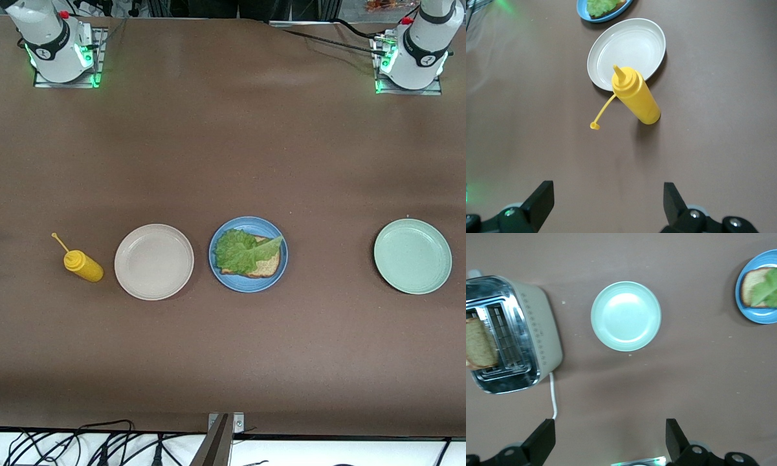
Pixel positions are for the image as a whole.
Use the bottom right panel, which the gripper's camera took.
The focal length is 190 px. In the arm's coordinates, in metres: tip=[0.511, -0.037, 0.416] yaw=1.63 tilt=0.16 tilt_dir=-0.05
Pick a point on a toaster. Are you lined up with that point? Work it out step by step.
Toaster: at (539, 329)
Where the gripper would land: (621, 338)
Gap right in the picture ~ -0.192 m
Gap up in the picture ~ 0.047 m
Picture right, in the arm's axes = (cos(yaw), sin(yaw)) = (cos(1.63), sin(1.63)) = (-0.059, 0.998)
Picture up, in the arm's axes = (-sin(yaw), cos(yaw)) = (-0.998, -0.059)
Move = gap right * picture right + gap up * picture up = -0.192 * (-0.059, 0.998) + 0.047 * (-0.998, -0.059) = (-0.036, -0.194) m
Target = tip + move = (0.511, -0.037) + (-0.036, -0.194) = (0.475, -0.231) m
Length of the move = sqrt((-0.036)**2 + (-0.194)**2) = 0.197 m
Lined up (within 0.02 m)? 0.197 >= 0.02, so no
